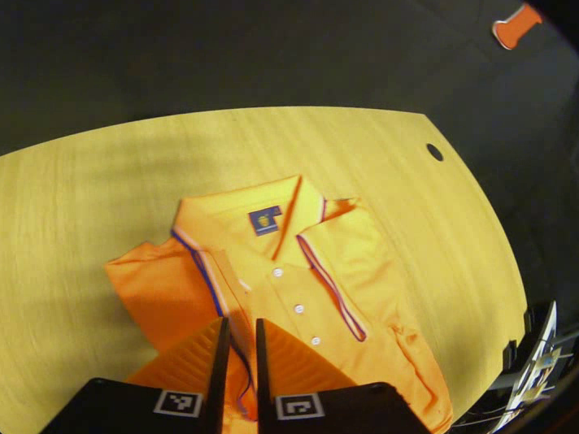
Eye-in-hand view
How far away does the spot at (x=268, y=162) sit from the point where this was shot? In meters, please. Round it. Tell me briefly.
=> 0.34 m.
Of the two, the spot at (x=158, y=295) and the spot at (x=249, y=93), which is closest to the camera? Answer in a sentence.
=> The spot at (x=158, y=295) is in front.
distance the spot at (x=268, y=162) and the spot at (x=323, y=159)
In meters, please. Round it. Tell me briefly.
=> ~0.08 m
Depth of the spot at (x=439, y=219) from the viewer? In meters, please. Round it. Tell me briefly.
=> Approximately 0.39 m.
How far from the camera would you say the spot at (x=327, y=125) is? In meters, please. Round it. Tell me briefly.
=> 0.42 m.
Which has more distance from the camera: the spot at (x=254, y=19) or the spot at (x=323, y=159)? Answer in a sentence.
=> The spot at (x=323, y=159) is further away.
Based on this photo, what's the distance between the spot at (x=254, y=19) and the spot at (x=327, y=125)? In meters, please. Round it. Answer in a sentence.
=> They're about 0.24 m apart.
